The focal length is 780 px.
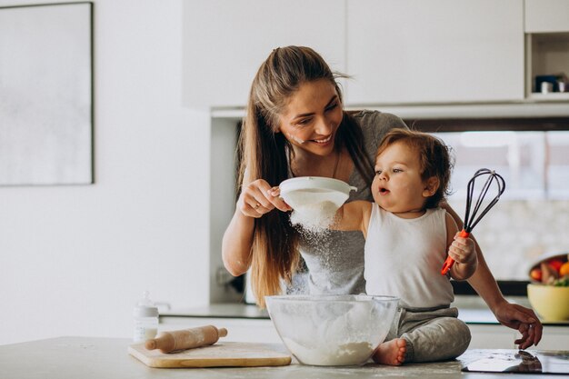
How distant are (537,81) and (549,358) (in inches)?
62.2

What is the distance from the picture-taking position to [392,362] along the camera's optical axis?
1.27 metres

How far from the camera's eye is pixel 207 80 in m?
2.75

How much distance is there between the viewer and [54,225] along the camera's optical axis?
10.1ft

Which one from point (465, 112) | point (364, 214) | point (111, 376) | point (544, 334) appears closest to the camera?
point (111, 376)

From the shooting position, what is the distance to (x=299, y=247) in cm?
179

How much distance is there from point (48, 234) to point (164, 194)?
52cm

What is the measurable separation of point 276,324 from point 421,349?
0.25m

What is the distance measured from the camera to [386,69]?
2.64 metres

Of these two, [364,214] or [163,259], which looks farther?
[163,259]

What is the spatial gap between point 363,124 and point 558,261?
1.23 m

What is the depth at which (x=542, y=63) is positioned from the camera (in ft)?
9.36

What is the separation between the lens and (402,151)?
159 cm

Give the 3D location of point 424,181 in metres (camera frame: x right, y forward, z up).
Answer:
(0.29, 1.59, 0.02)

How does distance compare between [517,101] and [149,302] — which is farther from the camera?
[517,101]

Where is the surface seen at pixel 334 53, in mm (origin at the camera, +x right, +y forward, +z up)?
(173, 2666, 468)

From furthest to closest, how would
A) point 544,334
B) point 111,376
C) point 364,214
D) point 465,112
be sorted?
point 465,112
point 544,334
point 364,214
point 111,376

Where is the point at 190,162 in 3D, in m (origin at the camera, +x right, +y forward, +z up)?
(-0.36, 2.95, 0.10)

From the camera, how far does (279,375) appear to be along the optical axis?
1149 mm

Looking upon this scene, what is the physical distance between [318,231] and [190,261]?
1.30 metres

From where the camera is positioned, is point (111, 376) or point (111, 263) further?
point (111, 263)

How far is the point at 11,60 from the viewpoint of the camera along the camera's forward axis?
10.2 feet

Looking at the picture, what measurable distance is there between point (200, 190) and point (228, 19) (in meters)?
0.64
